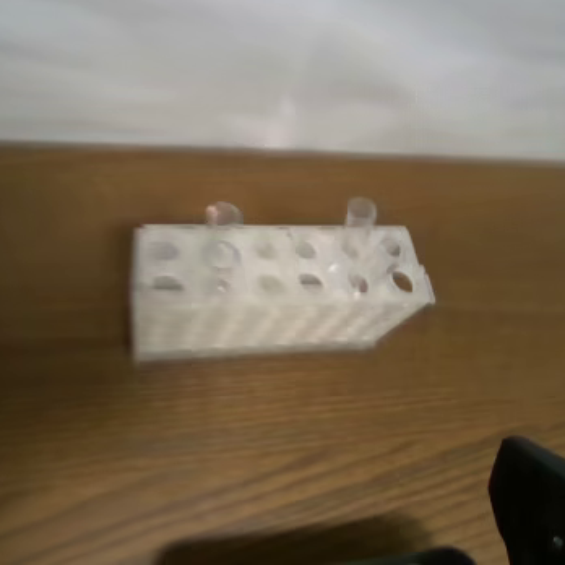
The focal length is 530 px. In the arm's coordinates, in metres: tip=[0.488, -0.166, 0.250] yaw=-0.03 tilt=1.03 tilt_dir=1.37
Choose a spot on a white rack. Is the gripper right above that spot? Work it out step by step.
White rack: at (276, 293)
Where the gripper would land: (138, 544)
Gap right in the picture ≈ 0.058 m
Gap up in the picture ≈ 0.132 m
Picture right, in the arm's axes = (cos(yaw), sin(yaw)) = (cos(-0.03), sin(-0.03)) = (1.000, -0.030)
Picture up, in the arm's axes = (-sin(yaw), cos(yaw)) = (0.030, 1.000)
Move = gap right * picture right + gap up * picture up = 0.058 * (1.000, -0.030) + 0.132 * (0.030, 1.000) = (0.062, 0.130) m
Goal = tip + move = (0.488, -0.166) + (0.062, 0.130) = (0.550, -0.036) m
Distance to move = sqrt(0.062^2 + 0.130^2) = 0.144 m
Lined up (within 0.02 m)? 0.144 >= 0.02, so no
